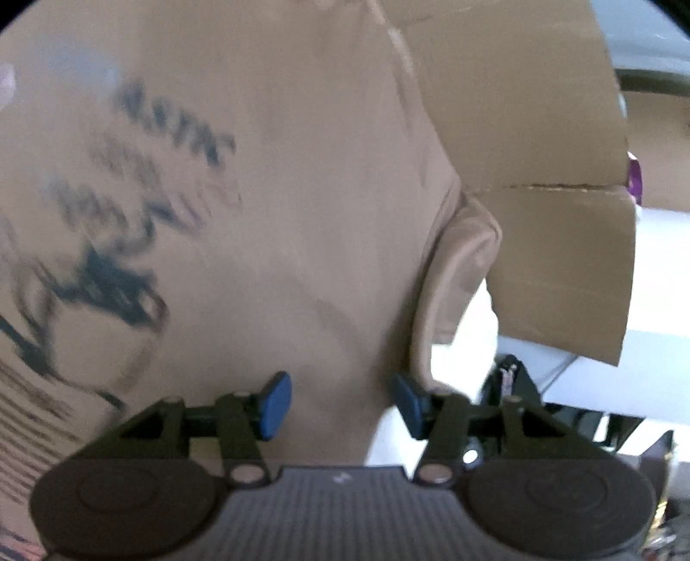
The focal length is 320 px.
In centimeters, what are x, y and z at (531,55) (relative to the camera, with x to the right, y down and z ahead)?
(15.3, -19.7, 17.0)

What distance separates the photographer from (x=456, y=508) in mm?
47

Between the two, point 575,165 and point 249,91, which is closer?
point 249,91

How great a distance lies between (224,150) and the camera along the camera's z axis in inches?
4.53

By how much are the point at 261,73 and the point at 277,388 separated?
0.139 m

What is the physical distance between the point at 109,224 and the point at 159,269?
0.086ft

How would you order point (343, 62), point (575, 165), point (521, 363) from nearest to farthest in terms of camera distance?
point (343, 62), point (575, 165), point (521, 363)

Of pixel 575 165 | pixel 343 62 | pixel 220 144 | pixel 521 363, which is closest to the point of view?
pixel 220 144

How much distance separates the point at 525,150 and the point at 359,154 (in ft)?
0.556

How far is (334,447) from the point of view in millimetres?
190

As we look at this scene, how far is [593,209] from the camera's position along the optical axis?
0.211 meters

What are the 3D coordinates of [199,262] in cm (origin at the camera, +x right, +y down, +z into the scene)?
(-5.6, -1.3, 11.5)

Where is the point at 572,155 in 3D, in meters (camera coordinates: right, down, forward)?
(0.200, -0.123, 0.205)

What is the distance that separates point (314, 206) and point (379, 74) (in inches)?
4.57

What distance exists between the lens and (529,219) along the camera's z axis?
262 mm

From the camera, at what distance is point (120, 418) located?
9.3 centimetres

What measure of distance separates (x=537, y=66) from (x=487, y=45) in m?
0.046

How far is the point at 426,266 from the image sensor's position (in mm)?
242

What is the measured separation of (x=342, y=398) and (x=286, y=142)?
147 mm

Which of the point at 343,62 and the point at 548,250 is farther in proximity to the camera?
the point at 548,250

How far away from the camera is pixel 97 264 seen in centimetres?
8.4

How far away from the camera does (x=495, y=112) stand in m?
0.222

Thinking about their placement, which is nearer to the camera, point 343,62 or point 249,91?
point 249,91
